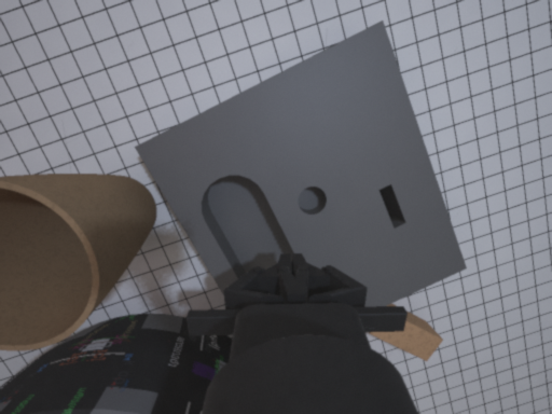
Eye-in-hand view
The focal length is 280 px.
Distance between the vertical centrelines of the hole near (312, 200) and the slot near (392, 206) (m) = 0.061 m
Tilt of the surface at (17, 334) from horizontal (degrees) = 88°
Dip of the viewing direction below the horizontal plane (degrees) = 76°
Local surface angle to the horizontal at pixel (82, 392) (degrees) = 90°
